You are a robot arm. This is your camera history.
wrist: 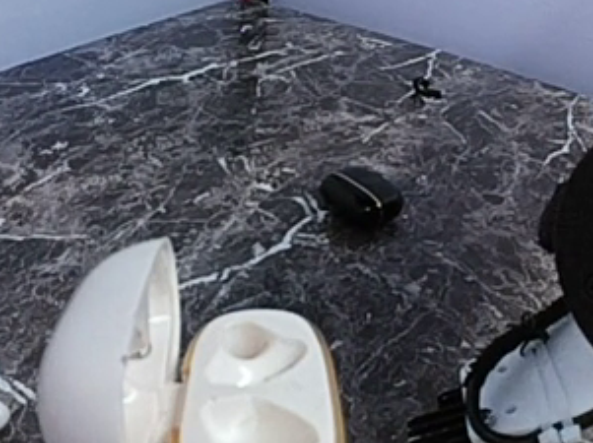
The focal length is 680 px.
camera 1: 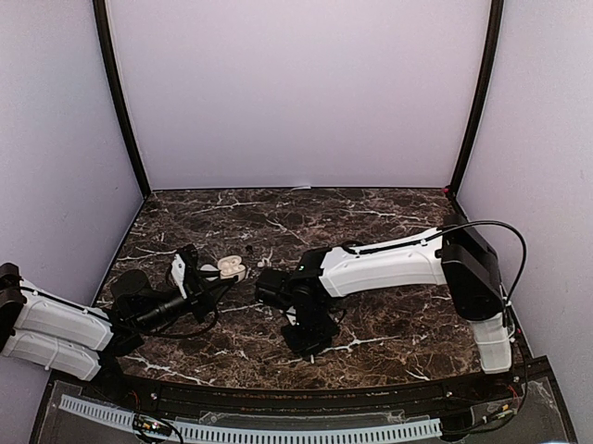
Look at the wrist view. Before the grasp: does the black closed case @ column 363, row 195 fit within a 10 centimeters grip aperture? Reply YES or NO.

YES.

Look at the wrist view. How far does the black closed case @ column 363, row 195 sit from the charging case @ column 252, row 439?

Around 35.6 centimeters.

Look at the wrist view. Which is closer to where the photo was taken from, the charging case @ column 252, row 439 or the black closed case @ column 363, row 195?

The charging case.

